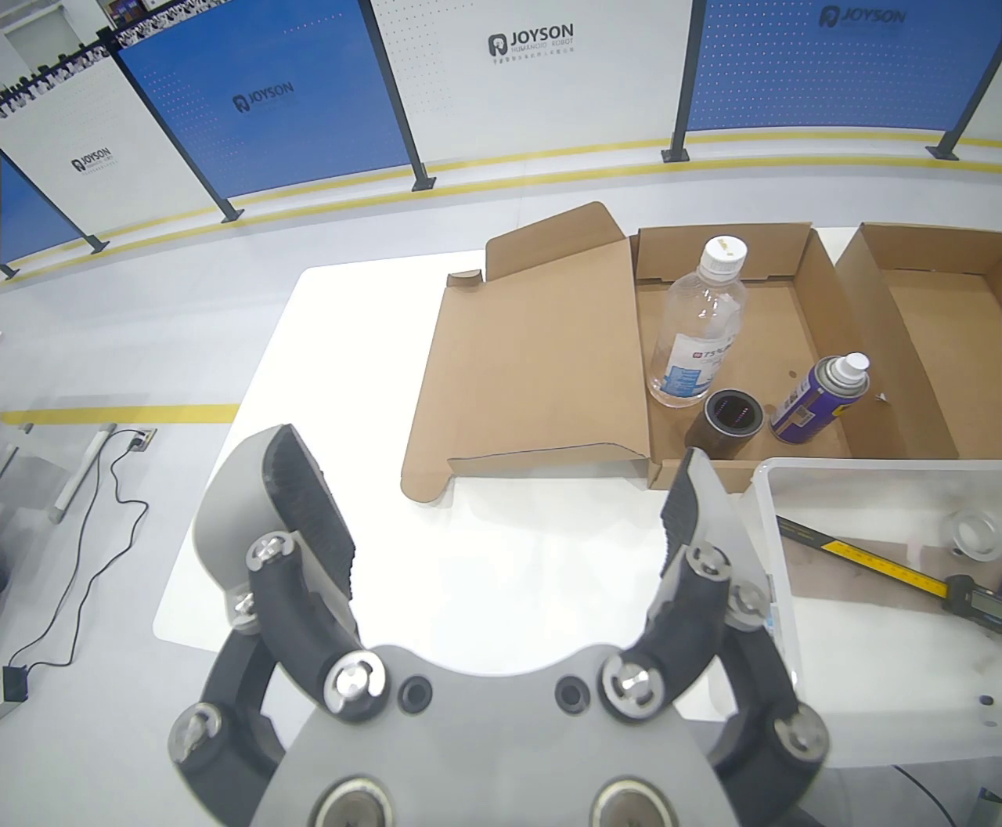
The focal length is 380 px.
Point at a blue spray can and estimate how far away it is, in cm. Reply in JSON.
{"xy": [819, 394], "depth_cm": 31.0}
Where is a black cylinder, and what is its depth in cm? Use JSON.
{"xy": [733, 420], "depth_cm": 34.8}
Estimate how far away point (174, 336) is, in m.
1.976
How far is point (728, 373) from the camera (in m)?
0.426
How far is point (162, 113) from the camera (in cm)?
201.8
